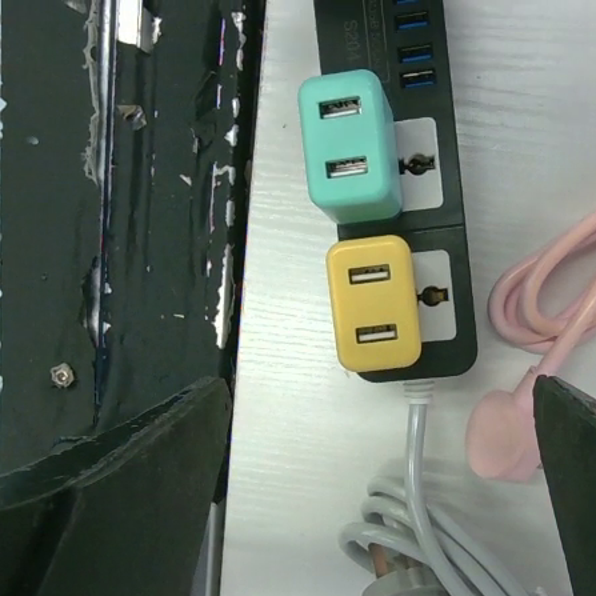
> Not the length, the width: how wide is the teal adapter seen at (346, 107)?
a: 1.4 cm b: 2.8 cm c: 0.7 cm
b
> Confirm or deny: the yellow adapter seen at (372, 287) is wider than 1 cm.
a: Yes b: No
a
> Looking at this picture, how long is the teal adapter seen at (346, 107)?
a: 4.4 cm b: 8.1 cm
a
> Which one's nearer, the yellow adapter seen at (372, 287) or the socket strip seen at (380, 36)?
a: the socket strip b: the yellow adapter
b
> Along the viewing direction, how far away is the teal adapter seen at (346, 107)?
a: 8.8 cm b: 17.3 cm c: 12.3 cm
b
